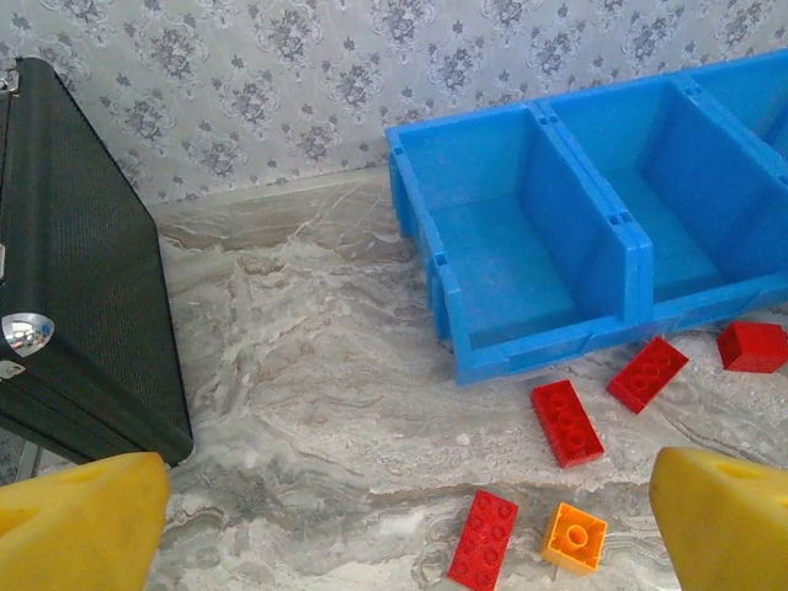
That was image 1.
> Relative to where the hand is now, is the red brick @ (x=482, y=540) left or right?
Right, judging by the image.
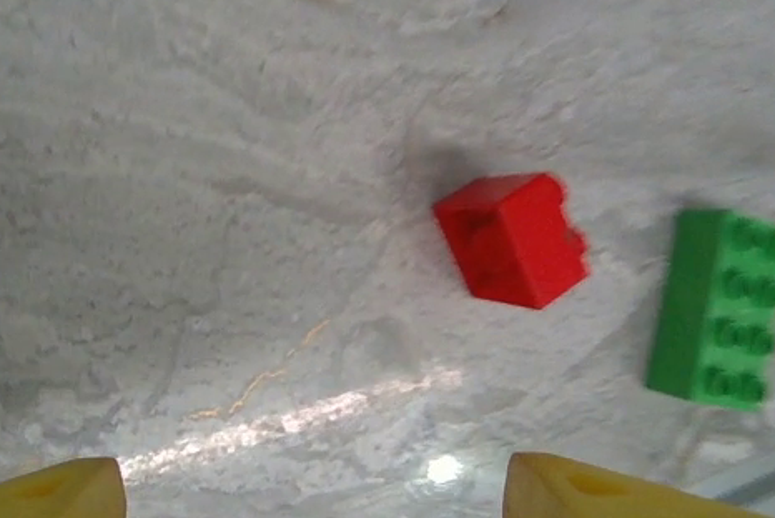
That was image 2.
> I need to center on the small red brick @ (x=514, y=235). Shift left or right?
Right for the small red brick @ (x=514, y=235).
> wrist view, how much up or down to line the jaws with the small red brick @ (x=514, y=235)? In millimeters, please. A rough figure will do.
Approximately 2mm up.
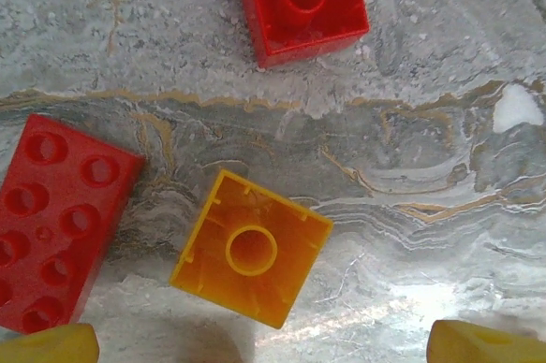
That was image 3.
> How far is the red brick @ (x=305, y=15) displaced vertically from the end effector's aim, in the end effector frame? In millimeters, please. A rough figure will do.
A correction of 75mm up.
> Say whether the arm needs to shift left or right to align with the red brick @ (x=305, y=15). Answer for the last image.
Right, that's it.
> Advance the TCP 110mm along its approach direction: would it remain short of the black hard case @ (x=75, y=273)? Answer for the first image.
yes
